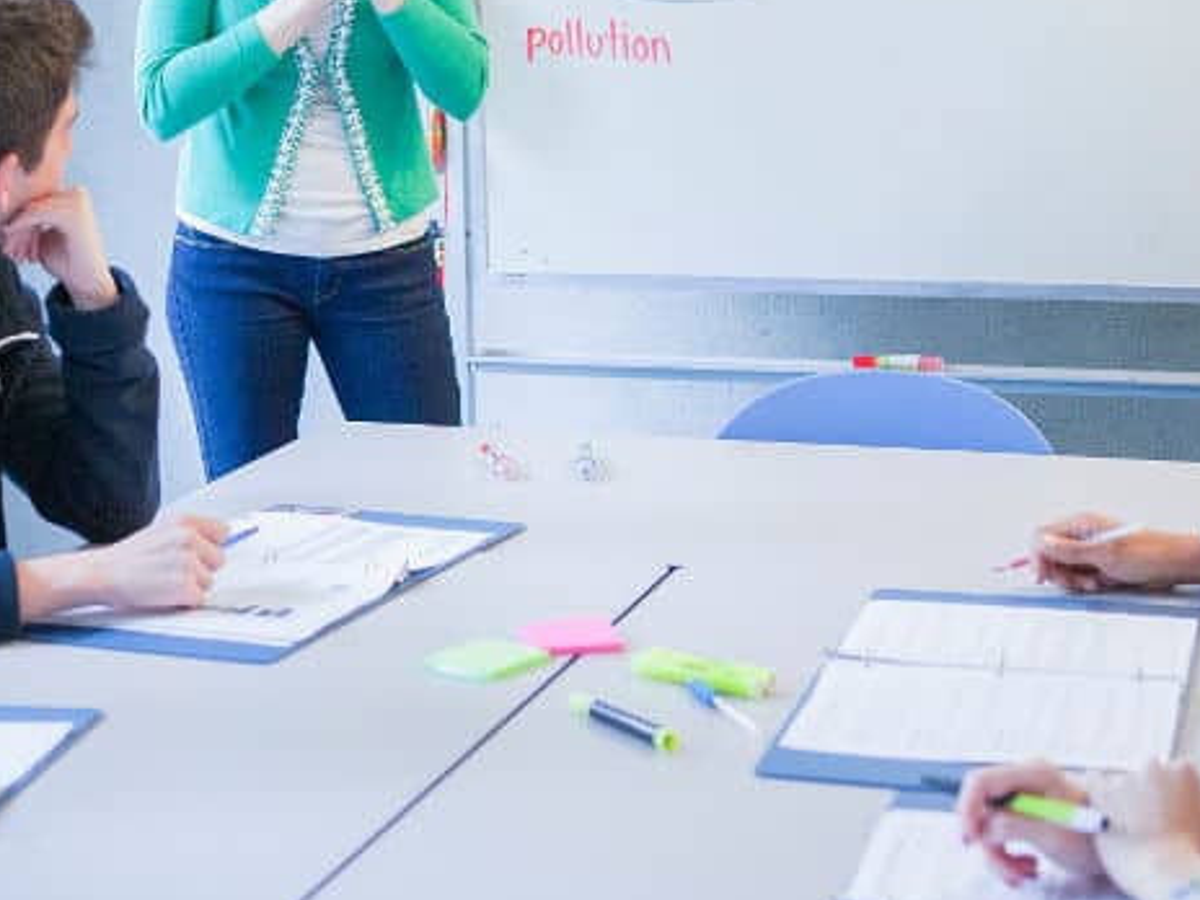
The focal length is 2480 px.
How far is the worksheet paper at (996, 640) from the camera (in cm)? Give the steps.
Opposite edges: (850, 624), (1196, 645)
Physical size across the line of sight ≈ 26.0 cm
Apparent size = √((1196 - 850)² + (645 - 624)²) = 347 px
Distance from the camera = focal length × physical size / apparent size = 2480 × 26.0 / 347 = 185.8 cm
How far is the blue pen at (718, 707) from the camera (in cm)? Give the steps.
Opposite edges: (683, 684), (759, 732)
Physical size across the line of sight ≈ 6.3 cm
Apparent size = √((759 - 683)² + (732 - 684)²) = 90 px
Distance from the camera = focal length × physical size / apparent size = 2480 × 6.3 / 90 = 173.6 cm
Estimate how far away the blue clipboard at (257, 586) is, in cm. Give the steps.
Opposite edges: (36, 636), (516, 527)
Physical size across the line of sight ≈ 37.7 cm
Apparent size = √((516 - 36)² + (636 - 527)²) = 492 px
Distance from the camera = focal length × physical size / apparent size = 2480 × 37.7 / 492 = 190.0 cm
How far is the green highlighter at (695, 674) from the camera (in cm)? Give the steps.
Opposite edges: (632, 659), (775, 688)
Physical size across the line of sight ≈ 10.5 cm
Apparent size = √((775 - 632)² + (688 - 659)²) = 146 px
Distance from the camera = focal length × physical size / apparent size = 2480 × 10.5 / 146 = 178.4 cm
